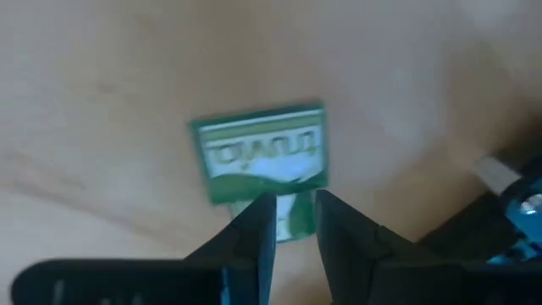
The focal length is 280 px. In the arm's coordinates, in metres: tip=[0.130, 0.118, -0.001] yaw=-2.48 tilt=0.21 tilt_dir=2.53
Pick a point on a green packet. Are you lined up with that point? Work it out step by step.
Green packet: pixel (262, 148)
Going straight down, the gripper lands at: (295, 186)
Error right in the picture ≈ -0.013 m
Error up in the picture ≈ 0.019 m
Picture right, in the arm's axes = (cos(yaw), sin(yaw)) = (cos(-2.48), sin(-2.48)) = (-0.789, -0.614)
Picture up, in the arm's axes = (-sin(yaw), cos(yaw)) = (0.614, -0.789)
Move = error right × picture right + error up × picture up = -0.013 × (-0.789, -0.614) + 0.019 × (0.614, -0.789) = (0.022, -0.007) m
Goal = tip + move = (0.130, 0.118) + (0.022, -0.007) = (0.152, 0.111) m
Length of the move = √(0.022² + (-0.007)²) = 0.023 m
Lined up (within 0.02 m)? 0.023 ≥ 0.02, so no
